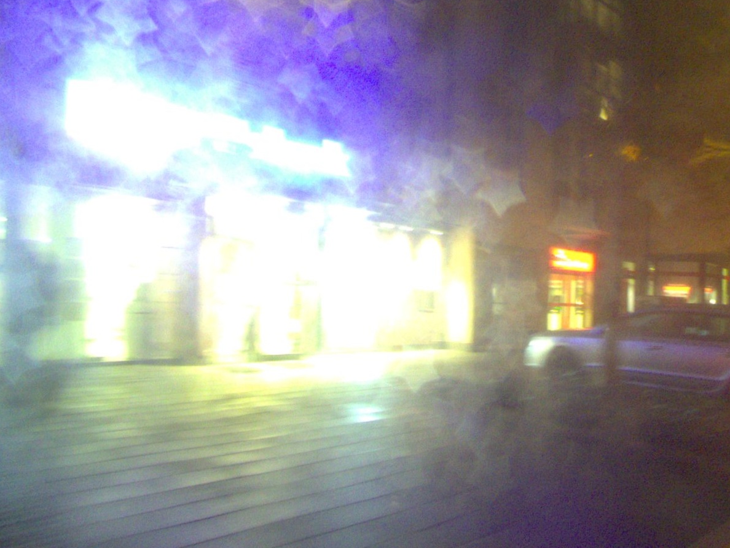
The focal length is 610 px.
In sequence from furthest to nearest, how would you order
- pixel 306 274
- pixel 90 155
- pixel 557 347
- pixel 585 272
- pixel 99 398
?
pixel 585 272 → pixel 306 274 → pixel 557 347 → pixel 90 155 → pixel 99 398

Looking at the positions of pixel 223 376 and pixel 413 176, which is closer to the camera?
pixel 223 376

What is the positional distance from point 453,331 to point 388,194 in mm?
3787

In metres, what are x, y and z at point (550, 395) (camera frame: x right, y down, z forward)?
(2.24, 1.41, 7.41)

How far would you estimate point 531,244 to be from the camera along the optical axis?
16.9m

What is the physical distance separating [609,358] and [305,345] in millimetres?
5684

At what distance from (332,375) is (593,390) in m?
3.99

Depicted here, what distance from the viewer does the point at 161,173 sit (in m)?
10.6

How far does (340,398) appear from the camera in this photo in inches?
314

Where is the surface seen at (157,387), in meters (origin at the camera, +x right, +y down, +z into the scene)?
(-2.76, 1.45, 7.94)

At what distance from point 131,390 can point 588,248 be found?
55.3 ft

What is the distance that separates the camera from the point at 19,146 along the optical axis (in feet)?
29.7

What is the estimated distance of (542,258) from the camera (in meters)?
17.4

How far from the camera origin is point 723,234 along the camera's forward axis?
21859mm

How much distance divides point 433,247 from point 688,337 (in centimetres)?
707

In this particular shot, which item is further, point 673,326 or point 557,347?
point 557,347

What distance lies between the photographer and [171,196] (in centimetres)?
1075

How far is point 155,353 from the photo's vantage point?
10.4 metres

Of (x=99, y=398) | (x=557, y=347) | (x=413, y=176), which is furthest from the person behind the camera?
(x=413, y=176)

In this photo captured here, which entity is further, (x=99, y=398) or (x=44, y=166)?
(x=44, y=166)

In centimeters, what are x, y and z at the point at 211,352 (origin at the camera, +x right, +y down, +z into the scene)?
(-261, 127, 1023)

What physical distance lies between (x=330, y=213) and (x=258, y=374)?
460 centimetres

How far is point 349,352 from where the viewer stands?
13262 millimetres
